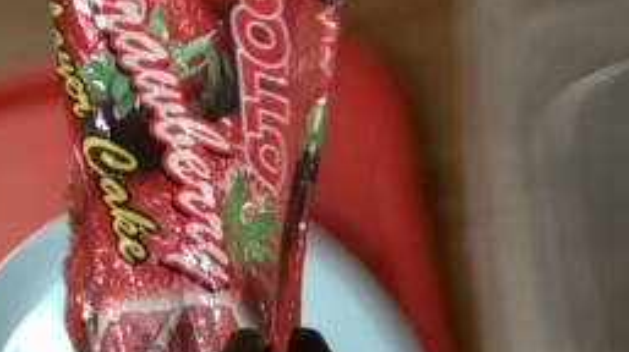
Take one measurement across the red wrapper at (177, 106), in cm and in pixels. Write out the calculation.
Actual size ≈ 3.3 cm
Endpoints: (70, 117), (325, 91)
Size in pixels = √((325 - 70)² + (117 - 91)²) = 256 px
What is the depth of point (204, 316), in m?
0.10
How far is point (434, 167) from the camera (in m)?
0.28
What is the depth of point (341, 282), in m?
0.26
